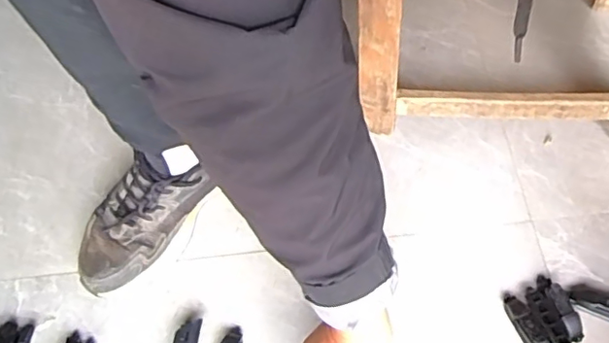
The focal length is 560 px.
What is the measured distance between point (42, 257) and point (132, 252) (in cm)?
15.3

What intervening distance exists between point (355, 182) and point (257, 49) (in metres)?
0.15

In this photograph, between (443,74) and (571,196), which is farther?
(443,74)

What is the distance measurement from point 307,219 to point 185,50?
5.86 inches

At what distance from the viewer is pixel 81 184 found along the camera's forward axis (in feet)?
2.57

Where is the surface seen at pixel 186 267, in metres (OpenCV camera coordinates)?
(-0.146, 0.120, 0.699)

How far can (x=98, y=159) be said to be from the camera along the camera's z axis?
0.81m

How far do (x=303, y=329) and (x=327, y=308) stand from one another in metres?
0.19

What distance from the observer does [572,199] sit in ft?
2.31

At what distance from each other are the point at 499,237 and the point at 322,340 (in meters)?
0.29

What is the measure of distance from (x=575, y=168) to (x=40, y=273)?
0.70 metres

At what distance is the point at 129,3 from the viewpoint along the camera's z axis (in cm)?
27.4

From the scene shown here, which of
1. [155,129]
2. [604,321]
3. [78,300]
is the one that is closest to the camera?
[155,129]

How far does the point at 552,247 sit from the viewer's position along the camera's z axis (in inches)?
26.38

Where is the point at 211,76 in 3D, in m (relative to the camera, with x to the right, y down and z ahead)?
(-0.047, -0.048, 0.294)

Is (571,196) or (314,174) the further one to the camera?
(571,196)

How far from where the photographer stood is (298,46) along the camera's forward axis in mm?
289

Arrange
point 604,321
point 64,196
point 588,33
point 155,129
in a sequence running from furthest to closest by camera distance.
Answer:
point 588,33 > point 64,196 > point 604,321 > point 155,129

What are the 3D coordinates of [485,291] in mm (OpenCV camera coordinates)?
(216, 143, 651)

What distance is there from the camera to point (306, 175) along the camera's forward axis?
35.7cm

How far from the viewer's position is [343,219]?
1.326 ft

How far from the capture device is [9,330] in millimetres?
662
